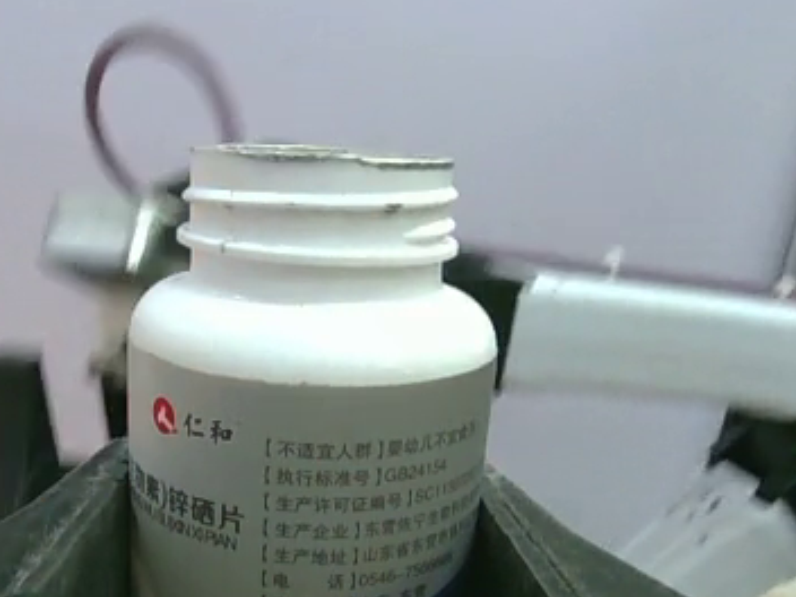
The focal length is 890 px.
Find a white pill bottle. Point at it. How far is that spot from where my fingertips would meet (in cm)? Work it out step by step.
Where the fingertips would meet: at (303, 471), depth ≈ 14.9 cm
White pill bottle: at (310, 374), depth ≈ 9.8 cm
Ahead = object depth - fingertip depth = 9.8 - 14.9 = -5.1 cm
Right of the fingertips ≈ 0.1 cm
Down from the fingertips ≈ -1.7 cm
Distance = sqrt(ahead^2 + right^2 + down^2) = sqrt((-5.1)^2 + 0.1^2 + (-1.7)^2) = 5.4 cm
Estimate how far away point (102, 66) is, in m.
0.714
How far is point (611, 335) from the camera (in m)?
0.415
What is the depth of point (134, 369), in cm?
11.2
